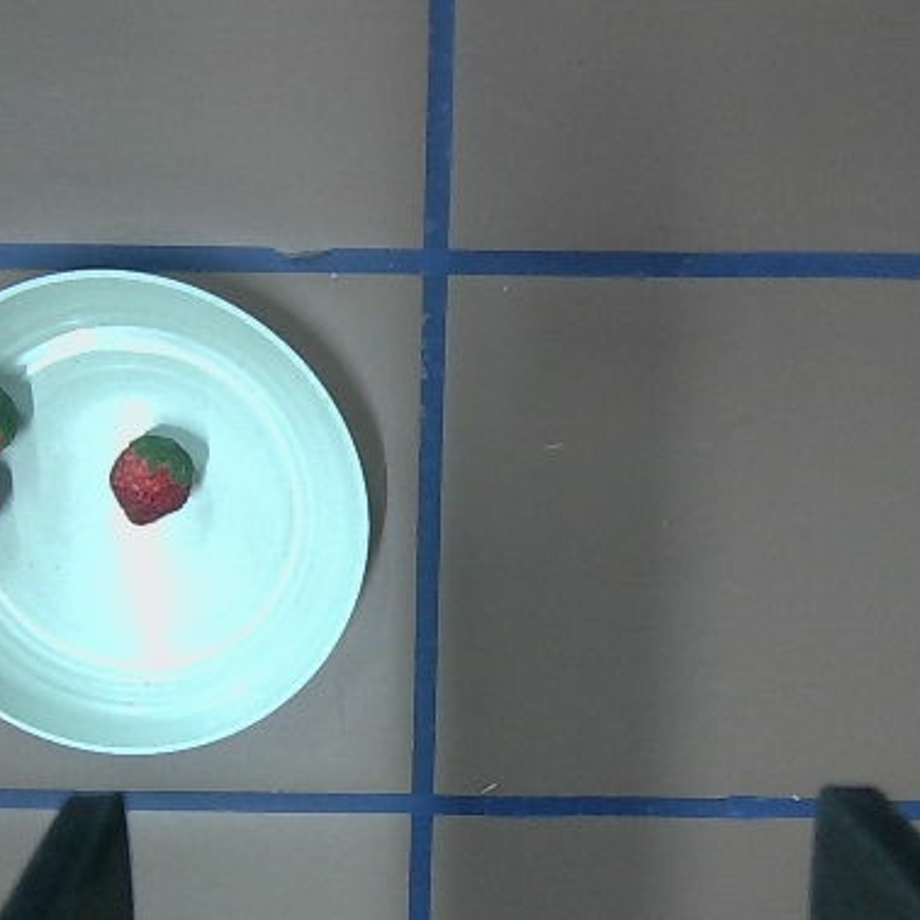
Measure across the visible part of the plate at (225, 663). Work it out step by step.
Physical size ≈ 19.6 cm
Edges: (119, 273), (119, 753)
Apparent size = 753 − 273 = 480 px
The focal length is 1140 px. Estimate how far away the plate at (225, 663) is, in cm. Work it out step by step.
Depth = focal length × physical size / apparent size = 1140 × 19.6 / 480 = 46.5 cm
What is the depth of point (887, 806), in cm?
13.5
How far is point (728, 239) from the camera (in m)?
0.445
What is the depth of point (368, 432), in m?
0.467
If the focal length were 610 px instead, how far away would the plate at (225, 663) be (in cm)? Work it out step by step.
Depth = focal length × physical size / apparent size = 610 × 19.6 / 480 = 24.9 cm
